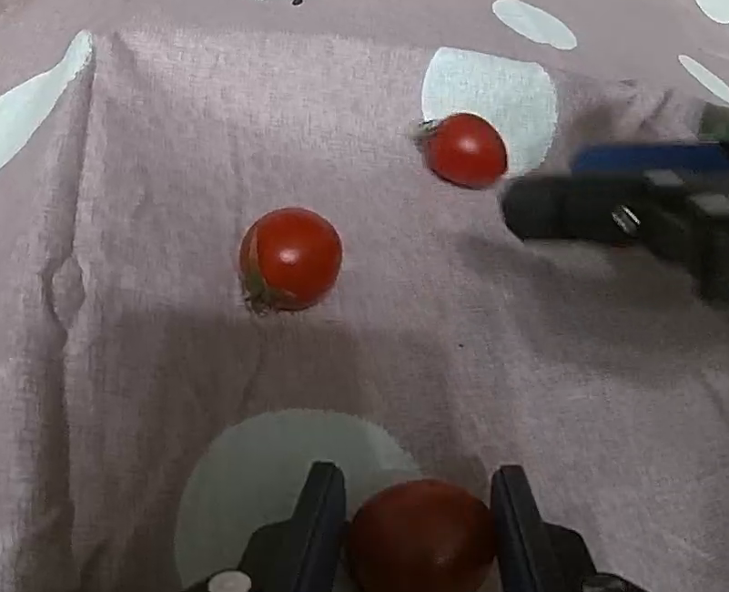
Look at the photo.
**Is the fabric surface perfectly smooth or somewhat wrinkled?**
Somewhat wrinkled

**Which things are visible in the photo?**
Tomatoes, a patterned cloth, gripper fingers and a blurry black and blue object

**From this vantage point, how far off is the spot at (543, 445)? Roughly is fine.**
6 inches

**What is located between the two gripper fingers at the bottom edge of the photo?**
A red tomato

